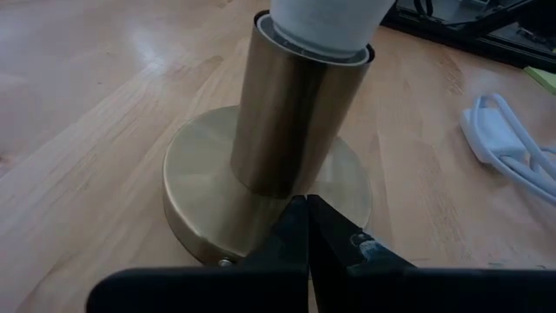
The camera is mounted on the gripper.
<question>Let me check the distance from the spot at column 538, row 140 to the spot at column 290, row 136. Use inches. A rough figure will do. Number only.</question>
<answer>11</answer>
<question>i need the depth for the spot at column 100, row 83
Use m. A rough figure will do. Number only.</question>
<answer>0.17</answer>
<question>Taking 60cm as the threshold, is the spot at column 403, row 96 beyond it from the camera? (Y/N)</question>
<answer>N</answer>
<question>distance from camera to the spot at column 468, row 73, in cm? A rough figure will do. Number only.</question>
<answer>35</answer>
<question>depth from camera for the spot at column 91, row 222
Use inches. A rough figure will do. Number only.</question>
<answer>4</answer>
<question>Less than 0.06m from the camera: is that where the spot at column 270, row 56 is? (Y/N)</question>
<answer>N</answer>
